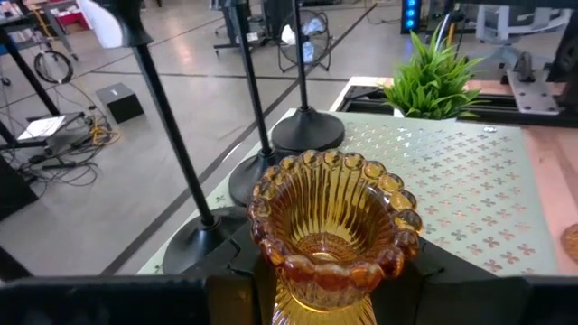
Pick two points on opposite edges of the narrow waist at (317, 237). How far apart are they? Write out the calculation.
Real span ≈ 4.1 cm
Edges: (253, 237), (418, 237)
Span in pixels = 418 - 253 = 165 px
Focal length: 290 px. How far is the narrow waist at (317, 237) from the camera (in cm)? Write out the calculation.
Depth = focal length × real span / span in pixels = 290 × 4.1 / 165 = 7.2 cm
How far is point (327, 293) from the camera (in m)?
0.070
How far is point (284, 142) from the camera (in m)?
0.256
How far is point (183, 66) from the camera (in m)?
3.713
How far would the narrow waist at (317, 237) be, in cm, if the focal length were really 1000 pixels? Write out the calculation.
Depth = focal length × real span / span in pixels = 1000 × 4.1 / 165 = 24.8 cm
